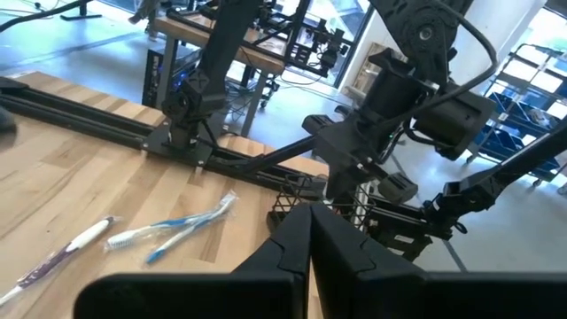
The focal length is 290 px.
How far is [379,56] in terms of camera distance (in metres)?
0.346

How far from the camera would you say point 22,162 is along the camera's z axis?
0.434 m

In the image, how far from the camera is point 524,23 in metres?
3.536

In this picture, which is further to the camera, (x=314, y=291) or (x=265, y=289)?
(x=314, y=291)

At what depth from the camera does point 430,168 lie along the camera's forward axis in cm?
354.8

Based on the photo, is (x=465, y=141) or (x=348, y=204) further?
(x=348, y=204)

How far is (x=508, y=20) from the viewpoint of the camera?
11.534 feet

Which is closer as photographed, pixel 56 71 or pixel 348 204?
pixel 348 204

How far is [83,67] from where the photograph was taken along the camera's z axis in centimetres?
263.1

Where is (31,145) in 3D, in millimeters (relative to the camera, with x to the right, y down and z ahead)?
(-420, -27, 469)

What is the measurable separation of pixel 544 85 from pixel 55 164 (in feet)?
16.353

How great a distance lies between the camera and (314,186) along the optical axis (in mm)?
562

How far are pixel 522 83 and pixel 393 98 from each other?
14.885 ft

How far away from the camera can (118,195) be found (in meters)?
0.446

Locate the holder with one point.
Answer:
(300, 192)

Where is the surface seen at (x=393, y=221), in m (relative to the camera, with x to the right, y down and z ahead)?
(0.243, 0.132, 0.643)

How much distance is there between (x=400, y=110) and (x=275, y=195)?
12.66 inches

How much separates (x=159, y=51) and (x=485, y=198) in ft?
7.753
